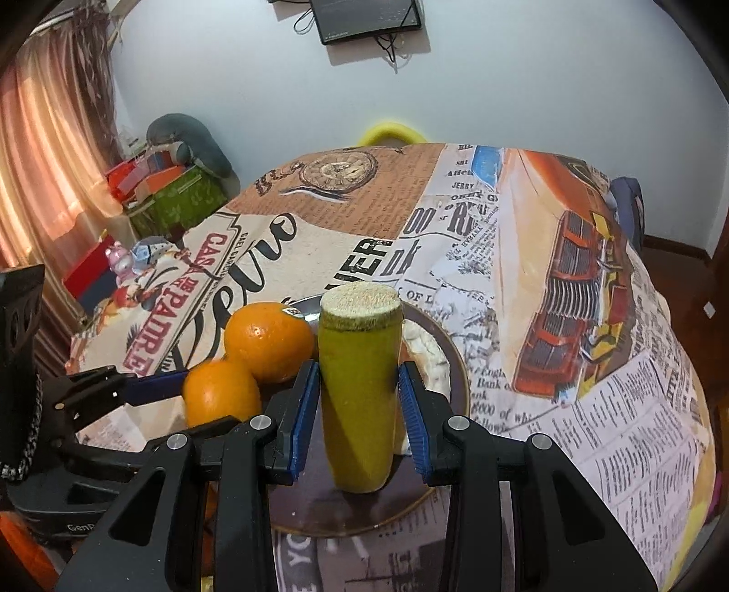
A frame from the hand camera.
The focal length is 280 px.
Pixel (495,367) lies at roughly one hundred eighty-three millimetres from the camera.
Along the camera's viewing axis, pixel (289,344) is one hundred eighty millimetres out.
Pixel (289,344) and pixel (377,143) sit about one thousand one hundred forty-eight millimetres from each other.
Pixel (389,176) appears at a camera distance of four hundred fourteen millimetres.
In this image, the depth of pixel (408,462) is roughly one hundred forty-eight millimetres.
Along the camera's viewing axis, pixel (377,143) is one thousand seventy-three millimetres out.
The camera is separated from pixel (282,150) by one thousand two hundred twenty-six millimetres.
